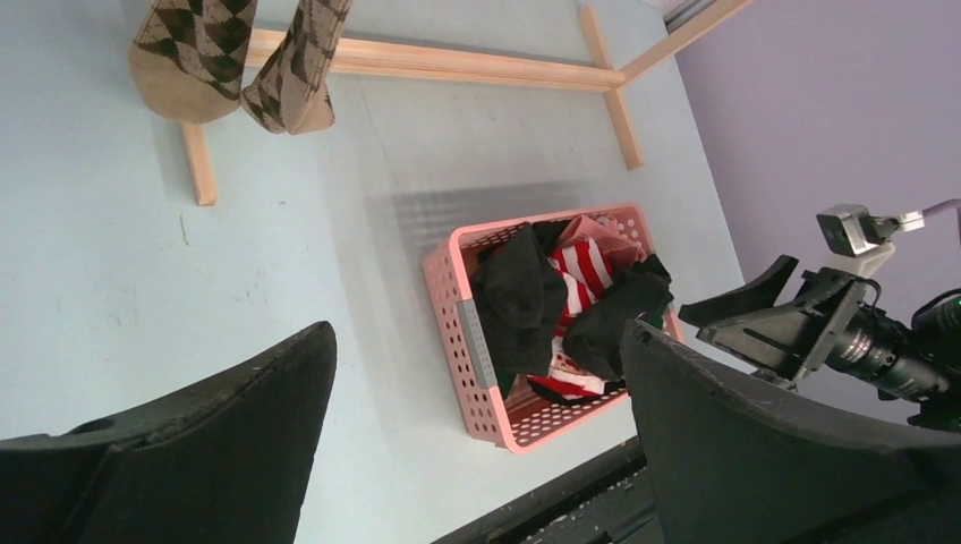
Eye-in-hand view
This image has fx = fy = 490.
(1) how far do the fingers have to go forward to get to the pink basket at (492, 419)
(1) 10.0 centimetres
(2) 17.7 centimetres
Solution: 1
(2) Could you work out how far sideways the hand has to go to line up with the pink basket?
Solution: right 1.0 centimetres
